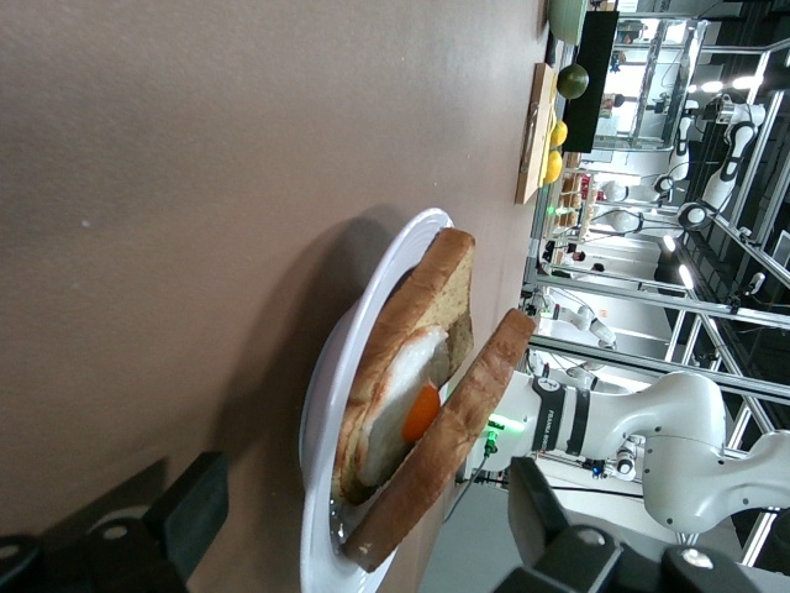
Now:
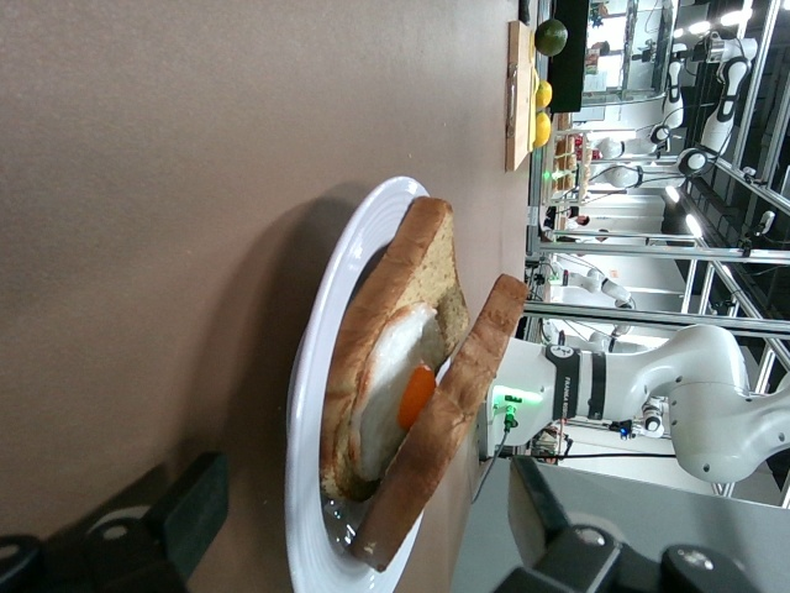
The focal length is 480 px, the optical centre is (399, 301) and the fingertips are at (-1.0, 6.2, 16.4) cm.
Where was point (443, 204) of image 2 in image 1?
[468, 237]
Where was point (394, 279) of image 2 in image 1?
[416, 301]
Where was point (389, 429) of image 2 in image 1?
[393, 439]
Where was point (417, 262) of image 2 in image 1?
[439, 288]
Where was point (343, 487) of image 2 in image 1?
[345, 489]
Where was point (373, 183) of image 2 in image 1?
[405, 209]
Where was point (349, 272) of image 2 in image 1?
[382, 292]
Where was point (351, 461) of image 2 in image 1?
[355, 465]
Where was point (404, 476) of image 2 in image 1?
[408, 484]
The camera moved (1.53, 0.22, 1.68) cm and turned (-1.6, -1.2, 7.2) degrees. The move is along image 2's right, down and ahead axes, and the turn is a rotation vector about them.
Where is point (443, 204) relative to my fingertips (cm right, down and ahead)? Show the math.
Same point in image 1: (468, 237)
Lens distortion: small
Without the rotation = (468, 237) rotated by (1.6, 1.2, -7.2) degrees = (469, 214)
Parallax in x = 469 - 443 = 26 px
Pixels from centre = 469 - 399 = 70 px
Depth = (focal length * move right - pixels from centre * move ahead) / parallax = (480 * 1.53 - 70 * 1.68) / 26 = (734.4 - 117.6) / 26 = 616.8 / 26 = 23.7 cm
Right of the camera = (x - centre x) * depth / focal length = (443 - 399) * 23.7 / 480 = 2.2 cm
Down from the camera = (y - centre y) * depth / focal length = (204 - 301) * 23.7 / 480 = -4.8 cm
Offset = (right, down, depth) - fingertips = (2.2, -4.8, 23.7) - (-1.0, 6.2, 16.4) = (3.2, -11.0, 7.3) cm
Would the fingertips close on that exact spot? no
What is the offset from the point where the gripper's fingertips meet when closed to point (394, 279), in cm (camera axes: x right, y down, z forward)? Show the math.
Same point in image 1: (416, 301)
Lens distortion: small
Without the rotation = (416, 301) rotated by (1.6, 1.2, -7.2) degrees = (425, 285)
Parallax in x = 425 - 394 = 31 px
Pixels from centre = 425 - 399 = 26 px
Depth = (focal length * move right - pixels from centre * move ahead) / parallax = (480 * 1.53 - 26 * 1.68) / 31 = (734.4 - 43.68) / 31 = 690.72 / 31 = 22.3 cm
Right of the camera = (x - centre x) * depth / focal length = (394 - 399) * 22.3 / 480 = -0.2 cm
Down from the camera = (y - centre y) * depth / focal length = (279 - 301) * 22.3 / 480 = -1.0 cm
Offset = (right, down, depth) - fingertips = (-0.2, -1.0, 22.3) - (-1.0, 6.2, 16.4) = (0.8, -7.2, 5.9) cm
Would the fingertips close on that exact spot? no
